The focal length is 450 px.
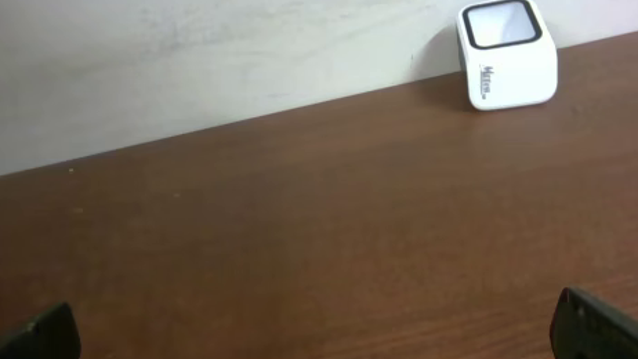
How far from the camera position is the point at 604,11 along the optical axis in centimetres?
57.9

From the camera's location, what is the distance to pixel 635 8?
0.580 metres

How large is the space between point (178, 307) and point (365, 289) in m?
0.146

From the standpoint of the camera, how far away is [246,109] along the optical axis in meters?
0.624

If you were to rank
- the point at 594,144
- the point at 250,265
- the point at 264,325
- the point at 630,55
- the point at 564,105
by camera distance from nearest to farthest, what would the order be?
the point at 264,325, the point at 250,265, the point at 594,144, the point at 564,105, the point at 630,55

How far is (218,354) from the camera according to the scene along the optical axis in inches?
11.98

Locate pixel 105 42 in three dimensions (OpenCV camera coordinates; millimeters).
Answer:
(-276, -178, 563)

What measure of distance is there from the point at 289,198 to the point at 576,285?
9.84 inches

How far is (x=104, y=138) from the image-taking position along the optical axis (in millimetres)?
634

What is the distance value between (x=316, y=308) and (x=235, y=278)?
0.261 feet

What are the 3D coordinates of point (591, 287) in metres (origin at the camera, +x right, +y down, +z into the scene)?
(0.171, 0.068, 0.287)

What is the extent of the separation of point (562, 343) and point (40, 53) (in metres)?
0.661

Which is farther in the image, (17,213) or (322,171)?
(17,213)

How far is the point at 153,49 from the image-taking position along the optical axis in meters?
0.572

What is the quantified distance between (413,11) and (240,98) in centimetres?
25.4

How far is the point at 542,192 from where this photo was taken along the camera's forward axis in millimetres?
370

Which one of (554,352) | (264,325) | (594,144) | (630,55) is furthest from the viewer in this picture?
(630,55)

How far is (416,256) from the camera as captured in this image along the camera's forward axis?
34.2cm

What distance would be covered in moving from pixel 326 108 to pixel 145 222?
27.5cm

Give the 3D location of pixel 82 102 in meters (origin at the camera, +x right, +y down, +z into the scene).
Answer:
(-0.328, -0.106, 0.603)

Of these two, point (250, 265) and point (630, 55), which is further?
point (630, 55)

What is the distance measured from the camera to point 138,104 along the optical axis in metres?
0.609

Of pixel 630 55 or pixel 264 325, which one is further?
pixel 630 55
